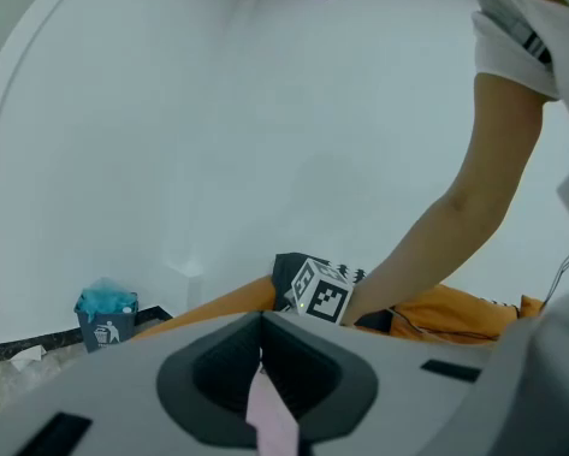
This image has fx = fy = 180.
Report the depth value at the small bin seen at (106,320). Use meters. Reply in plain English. From the lens, the small bin seen at (106,320) is about 0.463 m away.
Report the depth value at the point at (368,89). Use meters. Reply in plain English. From the lens, the point at (368,89) is about 0.667 m away.
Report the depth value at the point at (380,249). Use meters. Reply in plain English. From the lens, the point at (380,249) is about 0.681 m away.
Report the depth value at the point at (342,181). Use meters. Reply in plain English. From the lens, the point at (342,181) is about 0.720 m away.
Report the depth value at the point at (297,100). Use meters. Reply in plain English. From the lens, the point at (297,100) is about 0.767 m away.
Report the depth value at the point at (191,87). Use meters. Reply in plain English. From the lens, the point at (191,87) is about 0.795 m away.
